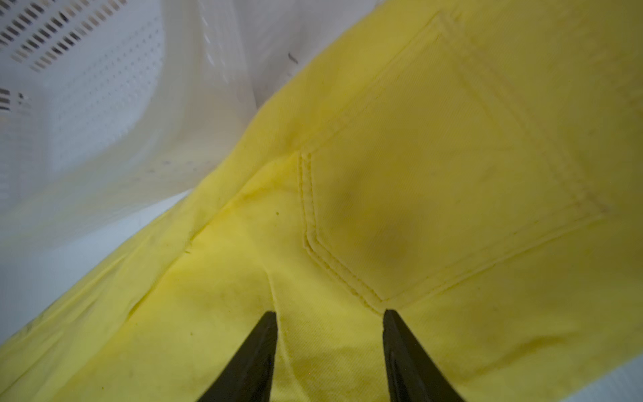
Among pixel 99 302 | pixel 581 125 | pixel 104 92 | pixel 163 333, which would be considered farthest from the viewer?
pixel 104 92

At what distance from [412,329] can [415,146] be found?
0.102 metres

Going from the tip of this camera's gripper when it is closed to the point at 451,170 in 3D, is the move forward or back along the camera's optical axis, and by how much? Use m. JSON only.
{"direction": "forward", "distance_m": 0.031}

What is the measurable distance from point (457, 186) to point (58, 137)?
0.414m

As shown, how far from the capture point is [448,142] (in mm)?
126

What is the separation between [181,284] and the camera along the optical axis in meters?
0.174

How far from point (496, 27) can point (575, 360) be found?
0.167 m

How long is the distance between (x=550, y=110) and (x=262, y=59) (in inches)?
7.41

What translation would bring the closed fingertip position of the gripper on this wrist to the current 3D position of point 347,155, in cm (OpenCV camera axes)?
(1.4, -7.6, 4.7)

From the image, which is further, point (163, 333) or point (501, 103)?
point (163, 333)

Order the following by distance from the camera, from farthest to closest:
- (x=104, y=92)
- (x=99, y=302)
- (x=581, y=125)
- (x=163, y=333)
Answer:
(x=104, y=92), (x=99, y=302), (x=163, y=333), (x=581, y=125)

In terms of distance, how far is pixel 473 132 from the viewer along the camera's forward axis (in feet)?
0.402

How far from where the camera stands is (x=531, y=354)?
118 mm

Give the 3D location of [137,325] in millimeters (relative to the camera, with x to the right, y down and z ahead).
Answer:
(-153, 97, 184)

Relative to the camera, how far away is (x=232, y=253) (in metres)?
0.163

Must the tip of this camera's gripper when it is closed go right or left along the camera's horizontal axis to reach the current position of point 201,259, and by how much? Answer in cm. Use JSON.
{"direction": "left", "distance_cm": 9.3}

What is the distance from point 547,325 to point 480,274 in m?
0.037

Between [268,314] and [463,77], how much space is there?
5.89 inches

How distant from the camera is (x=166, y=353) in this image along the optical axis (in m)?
0.172

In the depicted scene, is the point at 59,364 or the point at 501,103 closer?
the point at 501,103

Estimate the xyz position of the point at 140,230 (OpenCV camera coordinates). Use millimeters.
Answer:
(-164, 27, 200)

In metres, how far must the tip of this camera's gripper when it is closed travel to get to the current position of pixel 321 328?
0.063

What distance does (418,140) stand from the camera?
131 millimetres

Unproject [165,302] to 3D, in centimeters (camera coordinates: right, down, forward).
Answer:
(-12.5, 7.6, 17.7)

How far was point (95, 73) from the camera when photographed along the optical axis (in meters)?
0.257

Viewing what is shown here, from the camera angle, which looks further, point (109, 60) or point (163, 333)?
point (109, 60)

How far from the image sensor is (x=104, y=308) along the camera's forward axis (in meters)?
0.196
